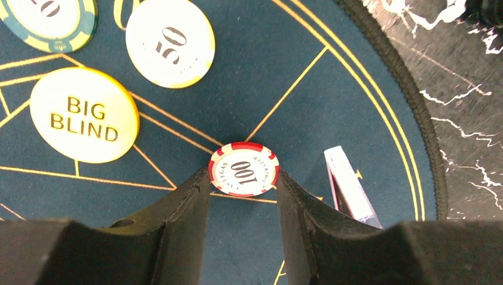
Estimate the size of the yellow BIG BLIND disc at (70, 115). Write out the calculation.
True span ≈ 5.1 cm
Endpoints: (31, 115), (138, 115)
Span in the image = 138 − 31 = 107 px
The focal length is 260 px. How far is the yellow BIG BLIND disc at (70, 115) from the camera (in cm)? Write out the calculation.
Depth = focal length × true span / span in the image = 260 × 5.1 / 107 = 12.4 cm
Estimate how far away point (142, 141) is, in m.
0.141
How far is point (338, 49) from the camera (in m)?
0.127
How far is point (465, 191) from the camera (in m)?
0.184
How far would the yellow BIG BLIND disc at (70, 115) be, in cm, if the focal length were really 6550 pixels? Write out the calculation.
Depth = focal length × true span / span in the image = 6550 × 5.1 / 107 = 312.2 cm
